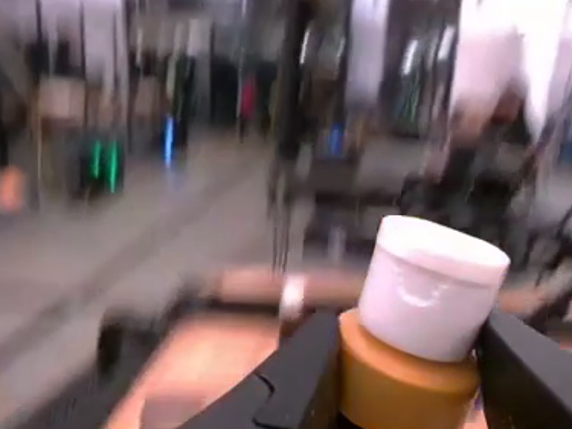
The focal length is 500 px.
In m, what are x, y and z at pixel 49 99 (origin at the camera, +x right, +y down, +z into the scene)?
(-1.949, -0.949, 4.474)

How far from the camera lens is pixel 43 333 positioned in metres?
2.511

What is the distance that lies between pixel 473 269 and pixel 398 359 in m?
0.021

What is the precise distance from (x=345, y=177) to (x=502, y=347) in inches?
40.19

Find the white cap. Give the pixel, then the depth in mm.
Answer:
[432, 289], 83 mm

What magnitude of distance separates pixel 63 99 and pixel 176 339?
4.409 meters

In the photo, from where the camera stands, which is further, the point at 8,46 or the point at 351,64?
the point at 8,46

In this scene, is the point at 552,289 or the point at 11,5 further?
the point at 11,5

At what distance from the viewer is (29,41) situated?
431.7 cm

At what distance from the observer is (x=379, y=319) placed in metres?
0.090

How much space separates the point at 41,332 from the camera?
99.51 inches

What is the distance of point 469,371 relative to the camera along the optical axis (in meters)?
0.088

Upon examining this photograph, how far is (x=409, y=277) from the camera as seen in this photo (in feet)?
0.280

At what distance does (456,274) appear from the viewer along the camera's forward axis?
0.270ft

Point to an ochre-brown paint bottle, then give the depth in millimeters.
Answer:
(401, 390), 83 millimeters

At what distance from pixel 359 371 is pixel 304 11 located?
3.673 ft

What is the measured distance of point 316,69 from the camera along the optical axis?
1.126 m

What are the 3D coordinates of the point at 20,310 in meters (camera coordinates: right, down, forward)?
(-1.353, 0.501, 2.725)

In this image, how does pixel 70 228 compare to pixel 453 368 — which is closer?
pixel 453 368
